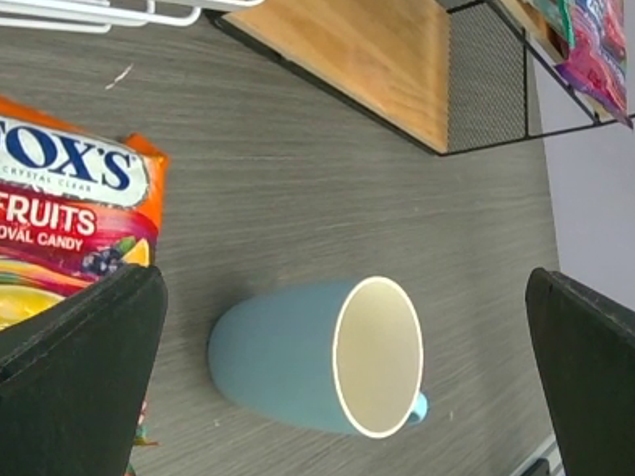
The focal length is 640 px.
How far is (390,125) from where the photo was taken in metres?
0.541

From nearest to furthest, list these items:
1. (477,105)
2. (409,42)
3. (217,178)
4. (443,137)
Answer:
(217,178)
(409,42)
(443,137)
(477,105)

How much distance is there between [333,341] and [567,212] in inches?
26.44

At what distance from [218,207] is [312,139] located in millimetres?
108

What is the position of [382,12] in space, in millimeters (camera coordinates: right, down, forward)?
(55, -192, 526)

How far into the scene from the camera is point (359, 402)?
1.153ft

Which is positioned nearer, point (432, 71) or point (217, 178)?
point (217, 178)

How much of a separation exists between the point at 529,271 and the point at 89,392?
0.722 m

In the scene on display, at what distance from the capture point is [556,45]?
38.9 cm

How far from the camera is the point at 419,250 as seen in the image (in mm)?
572

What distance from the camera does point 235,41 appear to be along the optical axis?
1.354 ft

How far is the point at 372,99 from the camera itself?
504 millimetres

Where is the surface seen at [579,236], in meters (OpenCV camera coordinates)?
(0.365, -0.002, 0.865)

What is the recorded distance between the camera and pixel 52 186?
10.71 inches

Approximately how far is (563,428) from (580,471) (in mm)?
11

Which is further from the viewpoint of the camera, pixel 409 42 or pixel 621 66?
pixel 409 42

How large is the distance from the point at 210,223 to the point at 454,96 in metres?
0.346

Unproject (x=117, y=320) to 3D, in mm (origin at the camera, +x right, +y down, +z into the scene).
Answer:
(-37, 15, 122)

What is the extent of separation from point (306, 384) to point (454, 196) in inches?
14.58

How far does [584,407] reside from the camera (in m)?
0.112

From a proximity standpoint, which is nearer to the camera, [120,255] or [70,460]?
[70,460]

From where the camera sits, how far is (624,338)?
95 millimetres

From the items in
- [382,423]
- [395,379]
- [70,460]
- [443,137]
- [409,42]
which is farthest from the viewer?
[443,137]
